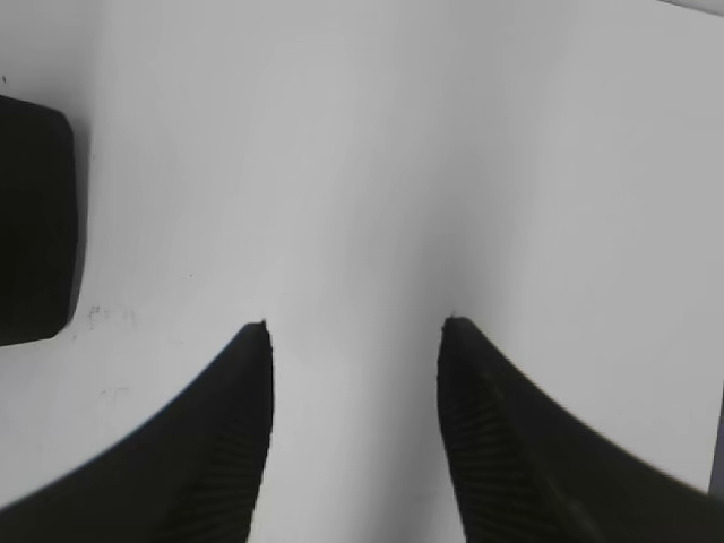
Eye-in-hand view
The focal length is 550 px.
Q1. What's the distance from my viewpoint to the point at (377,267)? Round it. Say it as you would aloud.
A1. Forty-two centimetres

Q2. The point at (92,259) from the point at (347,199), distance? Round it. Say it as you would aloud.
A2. Twenty centimetres

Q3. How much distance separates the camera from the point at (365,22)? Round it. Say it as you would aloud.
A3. Forty-three centimetres

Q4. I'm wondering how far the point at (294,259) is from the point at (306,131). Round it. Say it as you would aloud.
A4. Ten centimetres

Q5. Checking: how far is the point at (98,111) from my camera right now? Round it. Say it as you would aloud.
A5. Forty-three centimetres

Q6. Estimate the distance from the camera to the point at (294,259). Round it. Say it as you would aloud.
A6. Forty-two centimetres

